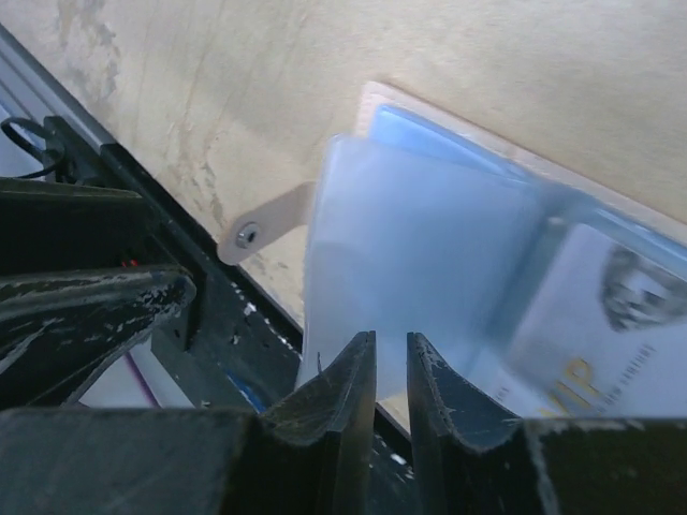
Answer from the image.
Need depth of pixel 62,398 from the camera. Close to 12.6 cm.
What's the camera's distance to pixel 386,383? Estimated at 19.4 cm.
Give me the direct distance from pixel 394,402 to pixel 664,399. It comes to 11.2 cm.
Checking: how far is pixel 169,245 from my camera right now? Around 29.8 cm.
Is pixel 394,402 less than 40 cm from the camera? yes
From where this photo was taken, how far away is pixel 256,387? It's about 28.0 cm away.
